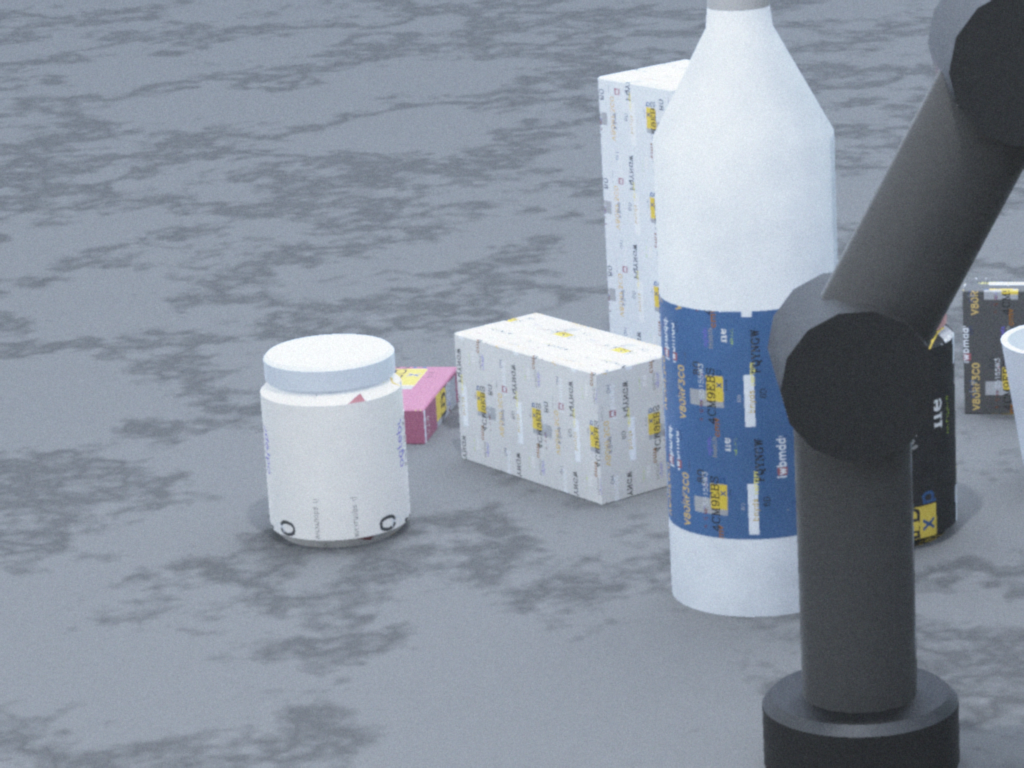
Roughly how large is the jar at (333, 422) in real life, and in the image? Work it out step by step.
Real span: about 11.7 cm
Edges: (327, 335), (343, 546)
Span in the image = sqrt((343 - 327)^2 + (546 - 335)^2) = 212 px
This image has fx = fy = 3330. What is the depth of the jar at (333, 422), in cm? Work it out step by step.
Depth = focal length * real span / span in the image = 3330 * 11.7 / 212 = 183.8 cm
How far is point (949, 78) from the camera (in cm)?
133.1
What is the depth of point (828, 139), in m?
1.597
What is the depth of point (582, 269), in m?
2.350
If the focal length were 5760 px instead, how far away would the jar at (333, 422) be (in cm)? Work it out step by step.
Depth = focal length * real span / span in the image = 5760 * 11.7 / 212 = 317.9 cm
